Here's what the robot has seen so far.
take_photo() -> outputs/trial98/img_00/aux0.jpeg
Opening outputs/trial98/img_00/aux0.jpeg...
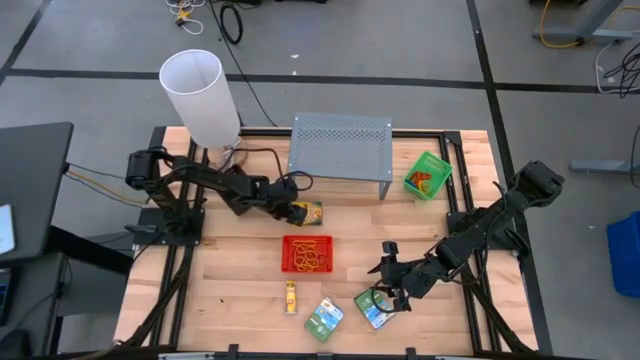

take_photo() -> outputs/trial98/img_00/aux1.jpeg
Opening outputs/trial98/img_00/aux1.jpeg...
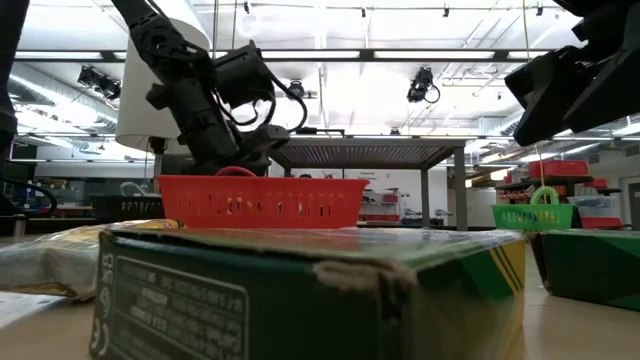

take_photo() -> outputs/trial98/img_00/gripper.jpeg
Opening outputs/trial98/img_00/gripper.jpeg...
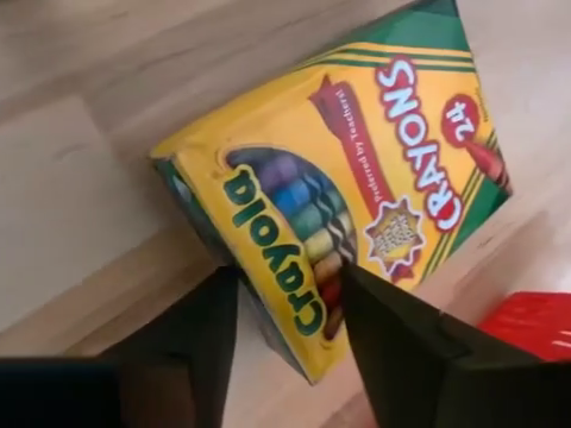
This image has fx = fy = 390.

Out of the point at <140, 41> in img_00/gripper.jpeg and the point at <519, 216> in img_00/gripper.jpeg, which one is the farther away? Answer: point at <519, 216> in img_00/gripper.jpeg
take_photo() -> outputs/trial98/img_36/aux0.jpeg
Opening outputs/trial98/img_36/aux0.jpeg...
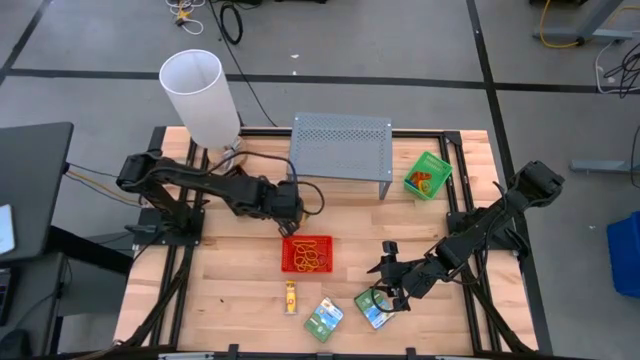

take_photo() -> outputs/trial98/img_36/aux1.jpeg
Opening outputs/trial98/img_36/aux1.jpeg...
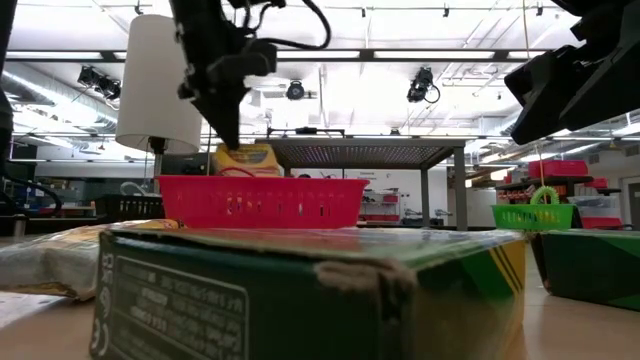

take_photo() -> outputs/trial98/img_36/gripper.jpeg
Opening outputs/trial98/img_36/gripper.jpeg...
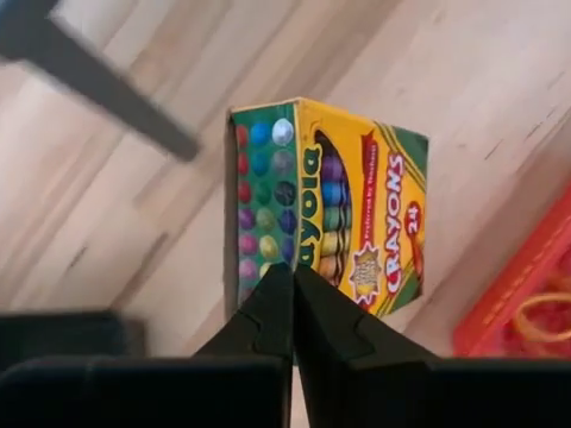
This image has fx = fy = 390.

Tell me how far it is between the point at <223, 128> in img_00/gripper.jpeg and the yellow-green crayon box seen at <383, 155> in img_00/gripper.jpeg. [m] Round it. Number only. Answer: 0.04
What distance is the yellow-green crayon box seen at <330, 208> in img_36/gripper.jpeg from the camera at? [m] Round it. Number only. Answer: 0.12
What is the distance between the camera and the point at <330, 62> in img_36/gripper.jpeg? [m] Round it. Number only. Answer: 0.23
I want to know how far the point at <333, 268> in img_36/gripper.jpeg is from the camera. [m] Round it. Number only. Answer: 0.12
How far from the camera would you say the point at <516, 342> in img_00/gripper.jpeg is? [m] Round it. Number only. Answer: 0.15
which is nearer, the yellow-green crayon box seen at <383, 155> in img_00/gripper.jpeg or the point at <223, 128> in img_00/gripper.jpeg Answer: point at <223, 128> in img_00/gripper.jpeg
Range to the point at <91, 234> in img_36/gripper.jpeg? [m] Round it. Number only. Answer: 0.24
